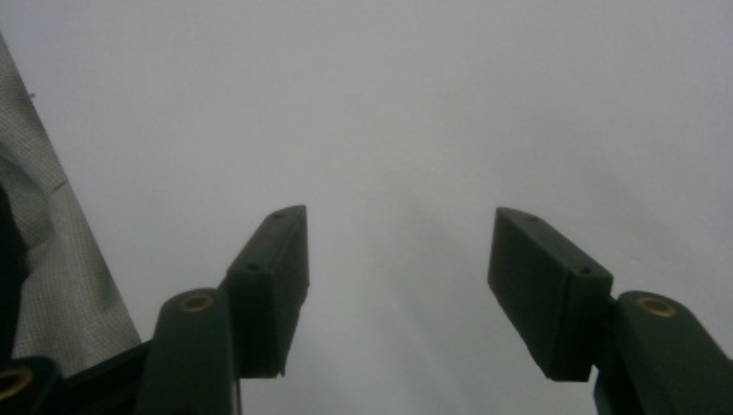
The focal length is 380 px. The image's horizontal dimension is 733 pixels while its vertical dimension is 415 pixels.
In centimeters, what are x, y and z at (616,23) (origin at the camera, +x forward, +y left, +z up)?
(20.3, -13.6, 10.0)

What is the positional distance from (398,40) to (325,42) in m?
0.041

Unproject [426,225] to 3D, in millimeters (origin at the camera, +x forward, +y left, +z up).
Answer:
(177, -28, -9)

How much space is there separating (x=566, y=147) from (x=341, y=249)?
0.120 metres

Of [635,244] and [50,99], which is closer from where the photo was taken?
[635,244]

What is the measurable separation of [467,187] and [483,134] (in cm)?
3.0

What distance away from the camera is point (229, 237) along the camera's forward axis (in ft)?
0.599

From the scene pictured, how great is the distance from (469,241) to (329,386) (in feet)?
0.291

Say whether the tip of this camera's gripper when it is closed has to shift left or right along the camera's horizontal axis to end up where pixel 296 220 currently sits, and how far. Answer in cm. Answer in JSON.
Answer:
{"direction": "left", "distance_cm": 2.6}

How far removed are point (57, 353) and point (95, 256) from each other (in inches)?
2.79

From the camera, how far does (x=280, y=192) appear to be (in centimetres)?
18.8

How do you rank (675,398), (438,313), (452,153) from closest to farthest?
(675,398), (438,313), (452,153)

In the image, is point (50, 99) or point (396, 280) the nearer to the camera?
point (396, 280)

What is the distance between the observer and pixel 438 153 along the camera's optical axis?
187mm

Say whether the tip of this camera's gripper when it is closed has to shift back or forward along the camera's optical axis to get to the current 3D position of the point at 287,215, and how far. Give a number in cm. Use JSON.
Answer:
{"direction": "back", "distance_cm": 1.8}

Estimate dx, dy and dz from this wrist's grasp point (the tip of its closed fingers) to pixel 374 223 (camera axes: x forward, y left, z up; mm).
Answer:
(67, 5, -1)

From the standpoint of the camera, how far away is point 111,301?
23.5 centimetres

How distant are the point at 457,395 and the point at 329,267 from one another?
77 millimetres

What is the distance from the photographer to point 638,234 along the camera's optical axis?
16.7 cm

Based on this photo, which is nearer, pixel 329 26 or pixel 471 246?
pixel 471 246

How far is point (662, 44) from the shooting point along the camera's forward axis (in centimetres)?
19.7

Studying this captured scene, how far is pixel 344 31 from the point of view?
21.3 cm

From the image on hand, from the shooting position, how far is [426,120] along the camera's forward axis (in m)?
0.193

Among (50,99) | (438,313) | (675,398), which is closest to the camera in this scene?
(675,398)

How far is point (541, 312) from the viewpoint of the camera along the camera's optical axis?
0.078 metres

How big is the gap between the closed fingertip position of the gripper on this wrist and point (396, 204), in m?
0.069

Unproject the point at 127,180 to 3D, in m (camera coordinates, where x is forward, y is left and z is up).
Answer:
(0.196, 0.125, 0.014)
